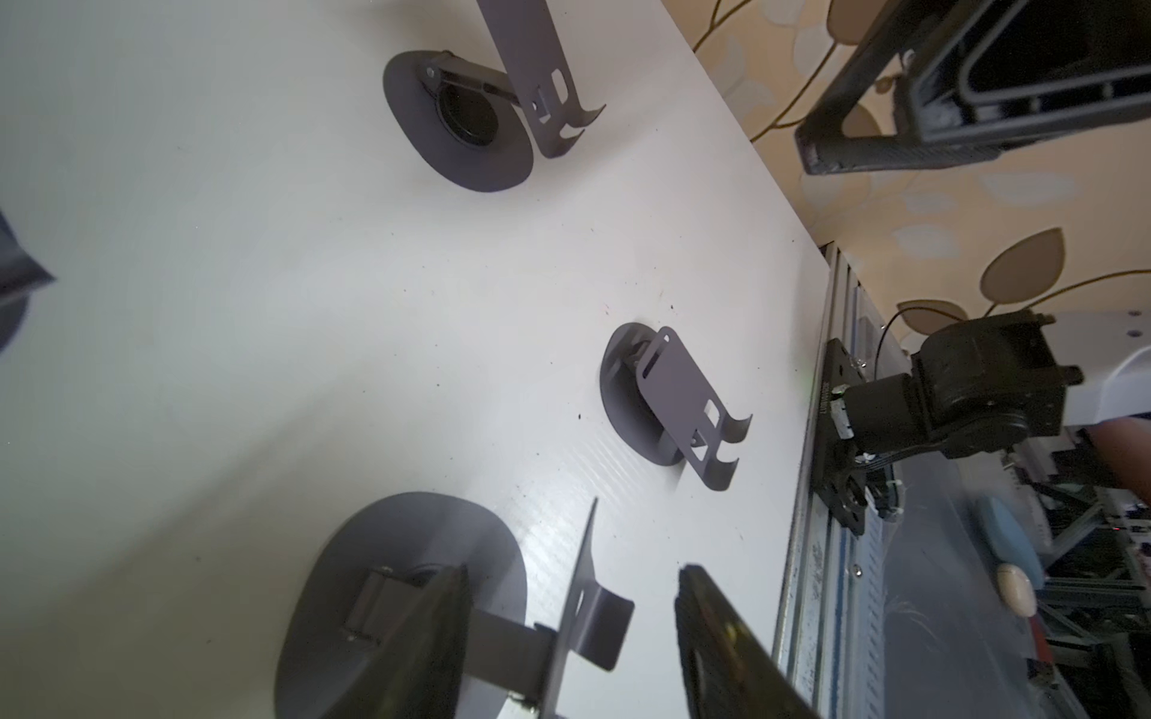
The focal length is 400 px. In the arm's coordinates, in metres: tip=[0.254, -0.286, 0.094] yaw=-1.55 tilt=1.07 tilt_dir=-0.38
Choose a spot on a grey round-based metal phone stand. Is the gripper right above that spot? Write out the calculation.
Grey round-based metal phone stand: pixel (665, 410)
Spot straight below the gripper: (451, 582)
Offset right in the picture: about 0.107 m
Offset up in the picture: about 0.081 m
Picture right, in the arm's axes = (cos(yaw), sin(yaw)) = (cos(-1.55), sin(-1.55)) = (0.021, -1.000)
Picture up, in the arm's axes = (-sin(yaw), cos(yaw)) = (1.000, 0.021)
Move = offset right * picture right + offset up * picture up = 0.107 * (0.021, -1.000) + 0.081 * (1.000, 0.021) = (0.083, -0.105) m
Goal = tip + move = (0.254, -0.286) + (0.083, -0.105) = (0.337, -0.391) m
Length of the move = sqrt(0.083^2 + (-0.105)^2) = 0.134 m
Lined up (within 0.02 m)? 0.134 >= 0.02, so no
